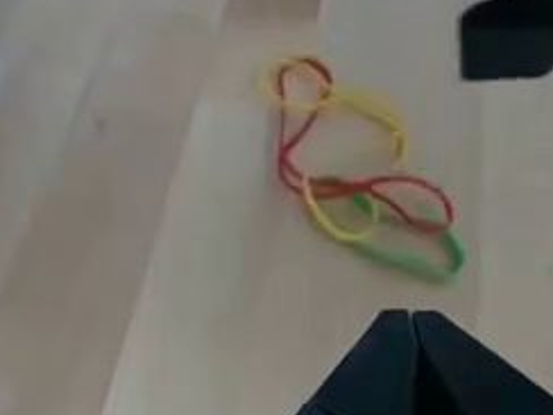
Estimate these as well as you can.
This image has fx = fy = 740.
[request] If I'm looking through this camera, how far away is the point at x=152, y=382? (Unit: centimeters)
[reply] 27.0 centimeters, roughly.
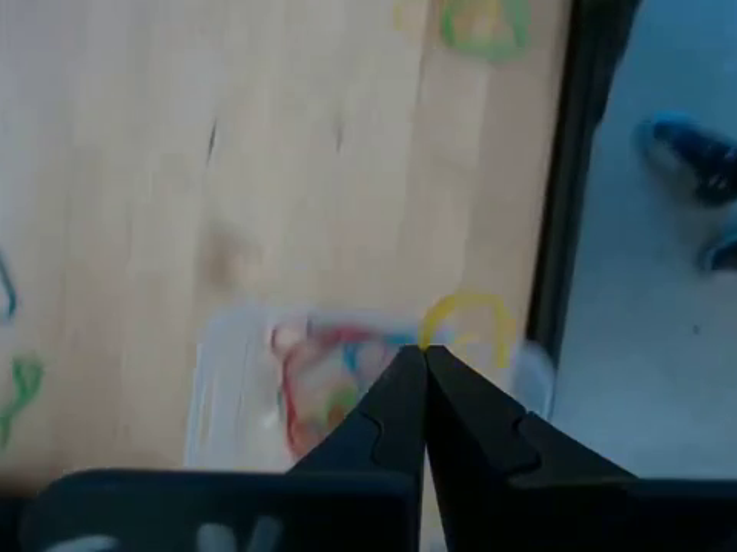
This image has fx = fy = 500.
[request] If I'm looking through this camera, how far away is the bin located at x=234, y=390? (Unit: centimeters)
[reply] 35.2 centimeters, roughly.
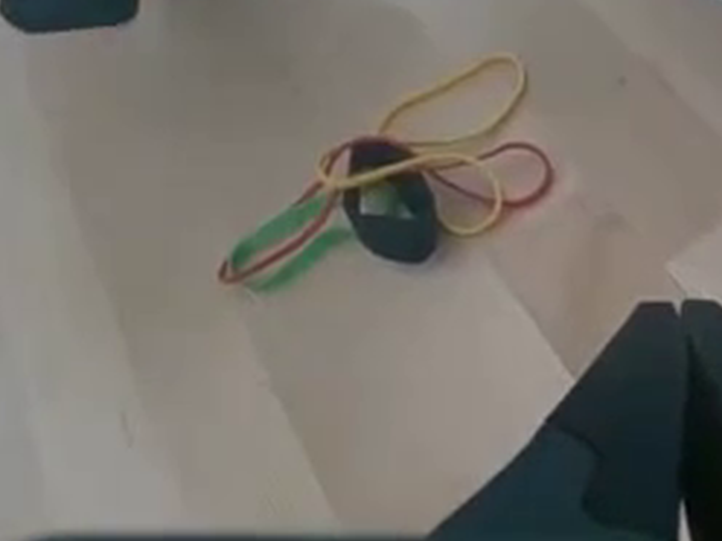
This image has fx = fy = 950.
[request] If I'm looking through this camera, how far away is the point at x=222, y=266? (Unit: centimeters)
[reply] 41.0 centimeters, roughly.
